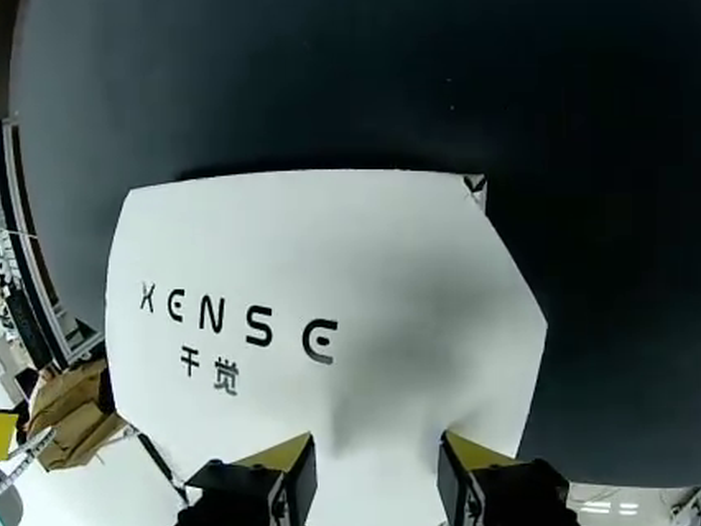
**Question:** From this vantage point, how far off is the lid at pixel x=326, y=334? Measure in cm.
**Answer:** Its depth is about 12 cm.

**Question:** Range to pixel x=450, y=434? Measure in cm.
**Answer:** Its depth is about 10 cm.

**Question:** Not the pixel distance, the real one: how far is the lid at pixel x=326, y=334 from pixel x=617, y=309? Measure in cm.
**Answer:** Around 13 cm, point to point.

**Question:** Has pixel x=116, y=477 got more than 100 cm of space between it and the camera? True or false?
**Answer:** True

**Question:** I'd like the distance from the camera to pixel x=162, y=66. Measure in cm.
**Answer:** Roughly 19 cm.

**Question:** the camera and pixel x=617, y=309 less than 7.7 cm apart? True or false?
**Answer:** False

